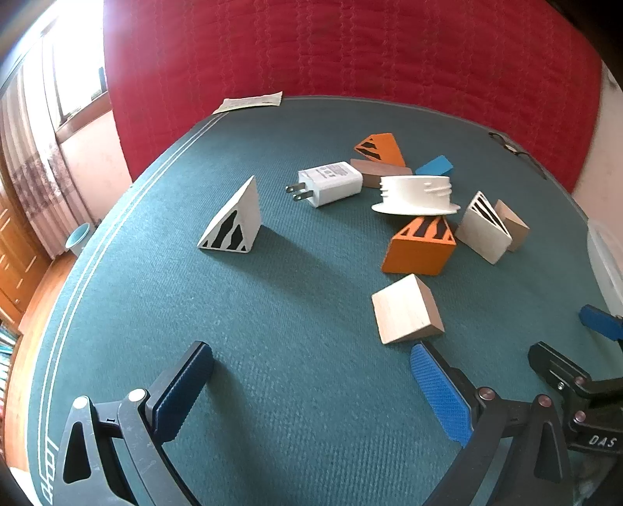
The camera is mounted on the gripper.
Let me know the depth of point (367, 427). 90 millimeters
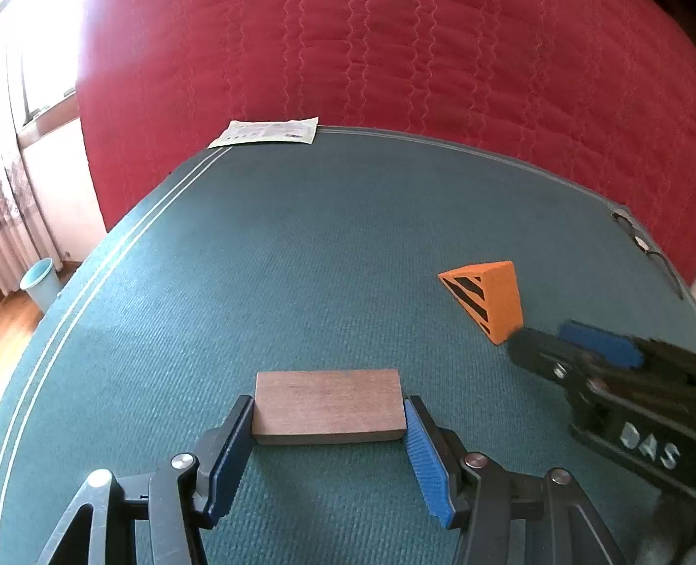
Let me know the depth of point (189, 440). 103 millimeters
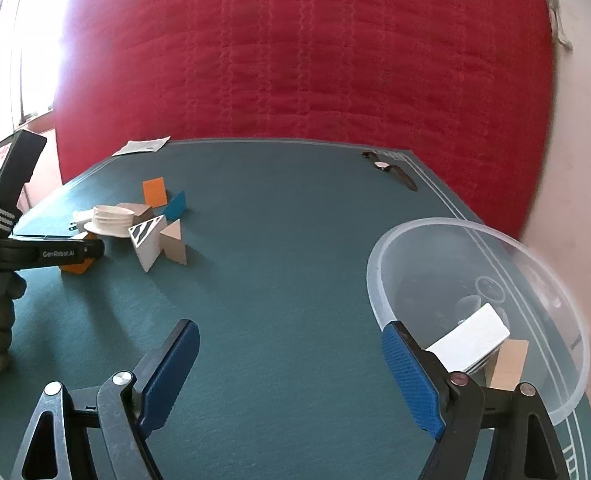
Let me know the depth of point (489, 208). 681 millimeters
